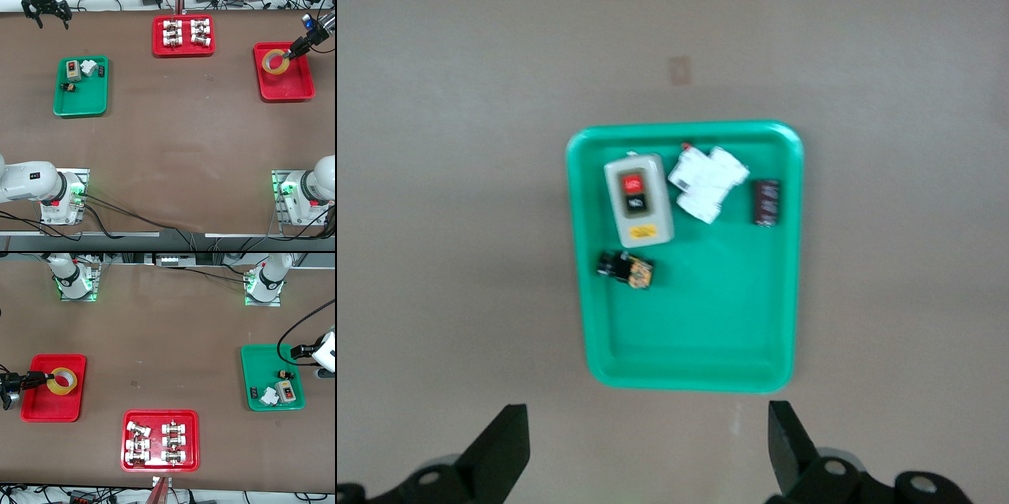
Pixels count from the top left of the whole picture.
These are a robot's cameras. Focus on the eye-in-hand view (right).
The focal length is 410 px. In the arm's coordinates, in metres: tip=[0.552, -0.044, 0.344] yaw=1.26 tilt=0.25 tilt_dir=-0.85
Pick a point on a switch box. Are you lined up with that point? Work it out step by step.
Switch box: at (637, 200)
Spot straight below the gripper: (704, 222)
Offset right in the image ≈ -0.069 m
Offset up in the image ≈ 0.036 m
Image right, in the arm's axes = (cos(yaw), sin(yaw)) = (cos(1.26), sin(1.26)) = (0.306, 0.952)
Image up, in the arm's axes = (-sin(yaw), cos(yaw)) = (-0.952, 0.306)
Move = offset right × image right + offset up × image up = -0.069 × (0.306, 0.952) + 0.036 × (-0.952, 0.306) = (-0.055, -0.055) m
New position = tip + move = (0.552, -0.044) + (-0.055, -0.055) = (0.497, -0.099) m
Distance to move = √((-0.055)² + (-0.055)²) = 0.078 m
Lined up (within 0.02 m)? 0.078 ≥ 0.02, so no
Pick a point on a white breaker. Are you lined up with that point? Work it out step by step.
White breaker: at (708, 180)
Spot straight below the gripper: (704, 222)
Offset right in the image ≈ 0.005 m
Offset up in the image ≈ 0.055 m
Image right, in the arm's axes = (cos(yaw), sin(yaw)) = (cos(1.26), sin(1.26)) = (0.306, 0.952)
Image up, in the arm's axes = (-sin(yaw), cos(yaw)) = (-0.952, 0.306)
Move = offset right × image right + offset up × image up = 0.005 × (0.306, 0.952) + 0.055 × (-0.952, 0.306) = (-0.051, 0.022) m
New position = tip + move = (0.552, -0.044) + (-0.051, 0.022) = (0.501, -0.022) m
Distance to move = √((-0.051)² + 0.022²) = 0.056 m
Lined up (within 0.02 m)? 0.056 ≥ 0.02, so no
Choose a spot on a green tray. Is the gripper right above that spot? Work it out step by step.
Green tray: at (694, 337)
Spot straight below the gripper: (704, 222)
Offset right in the image ≈ -0.013 m
Offset up in the image ≈ -0.153 m
Image right, in the arm's axes = (cos(yaw), sin(yaw)) = (cos(1.26), sin(1.26)) = (0.306, 0.952)
Image up, in the arm's axes = (-sin(yaw), cos(yaw)) = (-0.952, 0.306)
Move = offset right × image right + offset up × image up = -0.013 × (0.306, 0.952) + (-0.153) × (-0.952, 0.306) = (0.142, -0.059) m
New position = tip + move = (0.552, -0.044) + (0.142, -0.059) = (0.694, -0.103) m
Distance to move = √(0.142² + (-0.059)²) = 0.154 m
Lined up (within 0.02 m)? 0.154 ≥ 0.02, so no
